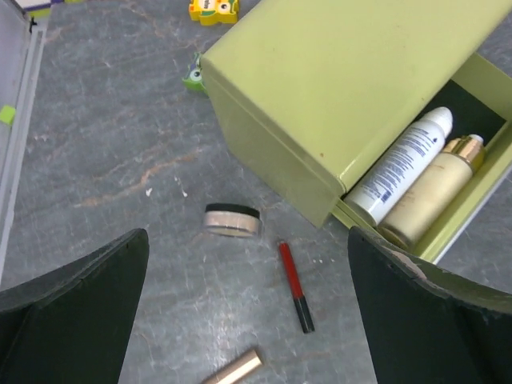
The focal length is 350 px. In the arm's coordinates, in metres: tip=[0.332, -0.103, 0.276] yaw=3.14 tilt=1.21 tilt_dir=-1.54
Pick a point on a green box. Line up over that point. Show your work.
Green box: at (324, 75)
Spot straight below the gripper: (270, 281)
Offset right in the image ≈ 0.051 m
Offset up in the image ≈ 0.131 m
Image right, in the arm's axes = (cos(yaw), sin(yaw)) = (cos(3.14), sin(3.14)) = (-1.000, 0.002)
Image up, in the arm's axes = (-sin(yaw), cos(yaw)) = (-0.002, -1.000)
Move = offset right * image right + offset up * image up = 0.051 * (-1.000, 0.002) + 0.131 * (-0.002, -1.000) = (-0.051, -0.131) m
Goal = tip + move = (0.332, -0.103) + (-0.051, -0.131) = (0.281, -0.234) m
Length of the move = sqrt((-0.051)^2 + (-0.131)^2) = 0.141 m
Lined up before the move (within 0.02 m)? 0.141 >= 0.02, so no
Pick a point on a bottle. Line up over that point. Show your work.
Bottle: at (381, 188)
Spot straight below the gripper: (270, 281)
Offset right in the image ≈ 0.119 m
Offset up in the image ≈ 0.087 m
Image right, in the arm's axes = (cos(yaw), sin(yaw)) = (cos(3.14), sin(3.14)) = (-1.000, 0.002)
Image up, in the arm's axes = (-sin(yaw), cos(yaw)) = (-0.002, -1.000)
Move = offset right * image right + offset up * image up = 0.119 * (-1.000, 0.002) + 0.087 * (-0.002, -1.000) = (-0.119, -0.087) m
Goal = tip + move = (0.332, -0.103) + (-0.119, -0.087) = (0.213, -0.190) m
Length of the move = sqrt((-0.119)^2 + (-0.087)^2) = 0.147 m
Lined up before the move (within 0.02 m)? 0.147 >= 0.02, so no
